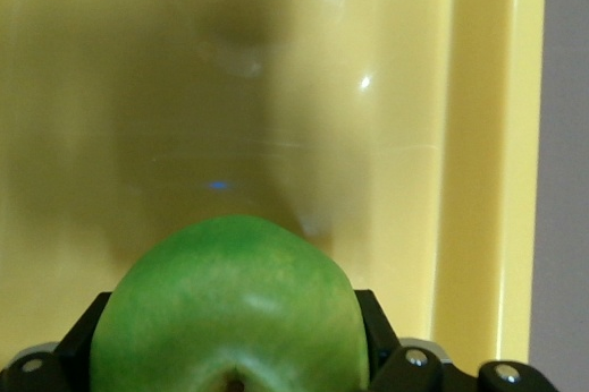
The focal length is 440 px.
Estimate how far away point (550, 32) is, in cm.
20.3
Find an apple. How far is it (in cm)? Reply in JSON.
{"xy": [234, 317], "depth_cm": 10.6}
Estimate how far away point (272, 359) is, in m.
0.105
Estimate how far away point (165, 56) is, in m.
0.185
